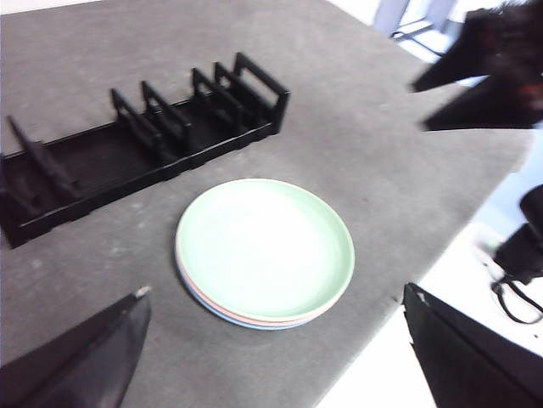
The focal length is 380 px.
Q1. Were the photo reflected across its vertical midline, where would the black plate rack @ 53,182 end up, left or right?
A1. right

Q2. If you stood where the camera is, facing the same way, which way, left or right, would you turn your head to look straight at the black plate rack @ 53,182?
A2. left

